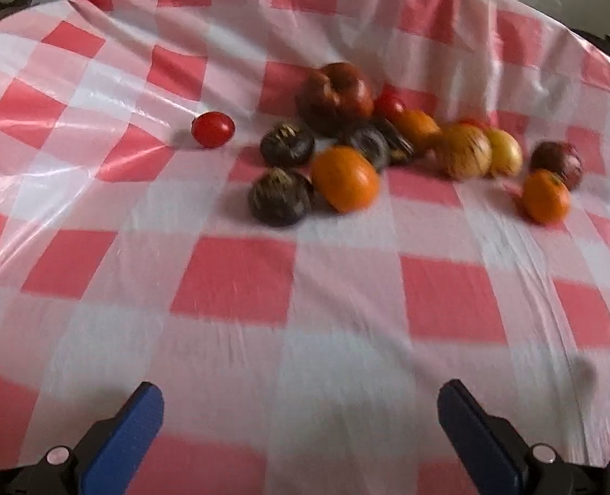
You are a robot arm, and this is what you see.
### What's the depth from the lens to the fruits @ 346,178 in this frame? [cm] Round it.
Looks like 18 cm.

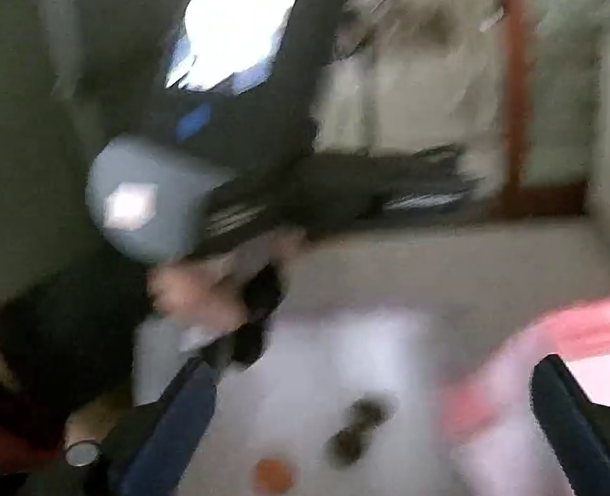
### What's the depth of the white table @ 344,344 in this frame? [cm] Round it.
Looks like 49 cm.

